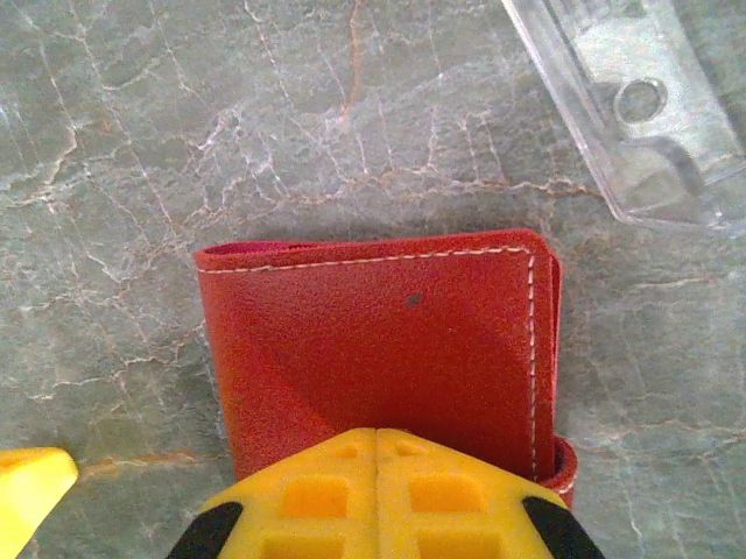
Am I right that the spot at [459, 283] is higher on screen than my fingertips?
Yes.
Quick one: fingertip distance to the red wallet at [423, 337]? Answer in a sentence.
From the fingertips, the distance to the red wallet at [423, 337] comes to 2.6cm.
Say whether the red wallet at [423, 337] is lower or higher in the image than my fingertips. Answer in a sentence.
In the image, the red wallet at [423, 337] appears higher than the fingertips.
